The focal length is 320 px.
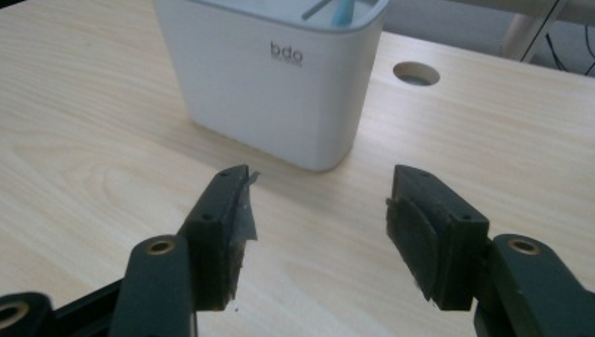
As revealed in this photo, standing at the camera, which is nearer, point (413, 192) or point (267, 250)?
point (413, 192)

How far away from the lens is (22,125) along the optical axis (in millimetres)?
273

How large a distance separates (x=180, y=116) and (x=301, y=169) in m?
0.125

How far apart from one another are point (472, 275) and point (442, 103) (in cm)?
27.0

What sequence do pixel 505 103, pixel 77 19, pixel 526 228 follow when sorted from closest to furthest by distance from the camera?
pixel 526 228, pixel 505 103, pixel 77 19

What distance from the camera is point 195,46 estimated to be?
0.680ft

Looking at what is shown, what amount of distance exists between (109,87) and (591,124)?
1.477ft

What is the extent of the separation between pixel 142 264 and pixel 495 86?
1.227 ft

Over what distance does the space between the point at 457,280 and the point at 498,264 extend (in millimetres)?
12

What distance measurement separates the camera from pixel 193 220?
0.071 metres

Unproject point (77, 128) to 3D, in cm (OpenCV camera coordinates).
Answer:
(-19.1, -3.4, 27.2)

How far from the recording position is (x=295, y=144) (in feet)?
0.736

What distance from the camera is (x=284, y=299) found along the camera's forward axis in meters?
0.179

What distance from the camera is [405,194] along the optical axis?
9.6 cm

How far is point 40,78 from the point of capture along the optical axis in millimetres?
322

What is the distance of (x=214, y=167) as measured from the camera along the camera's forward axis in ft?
0.804

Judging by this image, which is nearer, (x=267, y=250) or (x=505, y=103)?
(x=267, y=250)

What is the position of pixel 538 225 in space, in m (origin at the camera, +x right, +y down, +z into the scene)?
(0.159, 0.038, 0.214)

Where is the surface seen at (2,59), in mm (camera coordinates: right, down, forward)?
(-326, -120, 345)

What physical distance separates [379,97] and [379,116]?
3.1 cm

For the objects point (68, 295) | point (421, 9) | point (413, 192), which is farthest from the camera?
point (421, 9)

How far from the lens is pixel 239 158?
0.252 m
